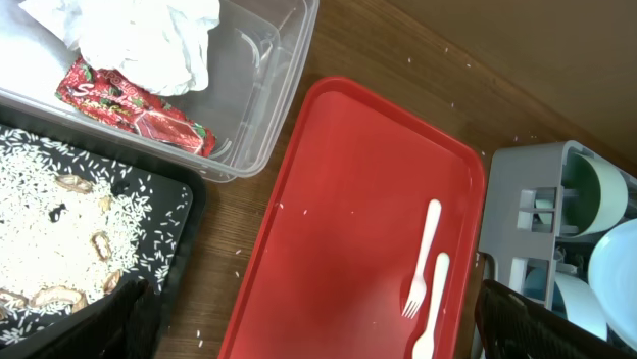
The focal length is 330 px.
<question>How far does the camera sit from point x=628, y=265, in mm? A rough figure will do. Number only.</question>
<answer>465</answer>
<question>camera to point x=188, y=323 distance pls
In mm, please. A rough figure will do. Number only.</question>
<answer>317</answer>
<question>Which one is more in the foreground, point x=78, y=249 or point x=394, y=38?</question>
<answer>point x=78, y=249</answer>
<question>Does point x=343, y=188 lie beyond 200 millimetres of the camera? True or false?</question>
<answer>True.</answer>
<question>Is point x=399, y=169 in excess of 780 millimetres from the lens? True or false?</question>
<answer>False.</answer>
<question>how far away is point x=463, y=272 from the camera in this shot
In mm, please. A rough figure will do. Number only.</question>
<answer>452</answer>
